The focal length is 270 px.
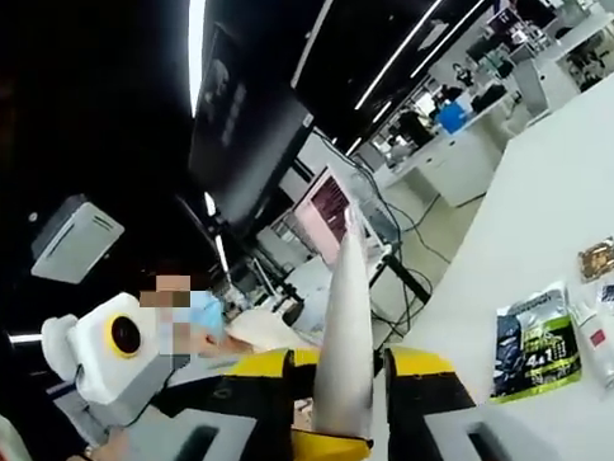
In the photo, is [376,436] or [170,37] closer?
[376,436]

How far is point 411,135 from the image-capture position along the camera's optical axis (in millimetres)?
4309

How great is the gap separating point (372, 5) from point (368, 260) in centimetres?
371.1

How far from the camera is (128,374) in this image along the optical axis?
0.112m

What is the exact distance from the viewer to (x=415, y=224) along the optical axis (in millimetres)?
3614

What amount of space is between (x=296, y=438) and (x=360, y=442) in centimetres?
2.5

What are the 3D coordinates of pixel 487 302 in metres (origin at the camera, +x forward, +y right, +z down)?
(0.357, 0.295, 0.121)

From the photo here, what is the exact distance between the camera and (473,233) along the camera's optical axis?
584 mm

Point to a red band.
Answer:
[596, 340]

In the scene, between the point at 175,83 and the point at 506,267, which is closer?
the point at 506,267

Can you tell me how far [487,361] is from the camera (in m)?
0.265

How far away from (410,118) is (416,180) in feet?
4.797

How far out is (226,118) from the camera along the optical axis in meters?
0.628

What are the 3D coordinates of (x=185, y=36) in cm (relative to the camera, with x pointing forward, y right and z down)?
(141.8, -92.9, -138.7)

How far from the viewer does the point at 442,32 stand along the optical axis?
4100mm

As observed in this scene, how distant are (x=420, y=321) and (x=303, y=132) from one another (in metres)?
0.448

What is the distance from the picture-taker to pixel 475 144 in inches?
82.93

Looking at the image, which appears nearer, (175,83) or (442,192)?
(175,83)
